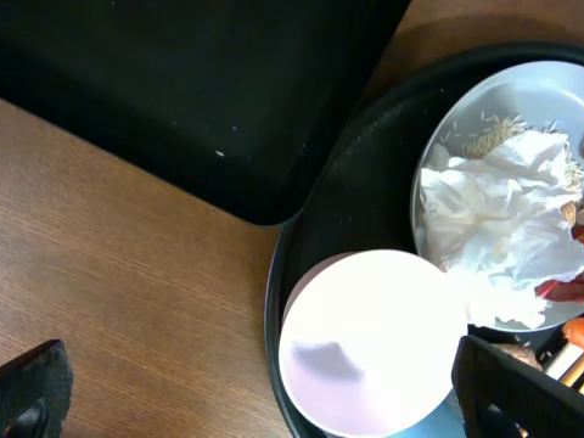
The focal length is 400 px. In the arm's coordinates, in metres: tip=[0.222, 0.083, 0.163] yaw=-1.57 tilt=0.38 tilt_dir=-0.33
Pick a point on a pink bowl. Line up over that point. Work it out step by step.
Pink bowl: at (361, 341)
Going straight down, the gripper lands at: (230, 243)
Offset right in the picture: about 0.088 m
Offset up in the picture: about -0.065 m
Picture right, in the arm's axes = (cos(yaw), sin(yaw)) = (cos(-1.57), sin(-1.57)) = (0.001, -1.000)
Picture up, in the arm's axes = (-sin(yaw), cos(yaw)) = (1.000, 0.001)
Move = offset right * picture right + offset up * picture up = 0.088 * (0.001, -1.000) + (-0.065) * (1.000, 0.001) = (-0.065, -0.088) m
New position = tip + move = (0.222, 0.083) + (-0.065, -0.088) = (0.157, -0.005) m
Distance to move = sqrt((-0.065)^2 + (-0.088)^2) = 0.109 m
Lined up already (within 0.02 m)? 0.109 >= 0.02, so no
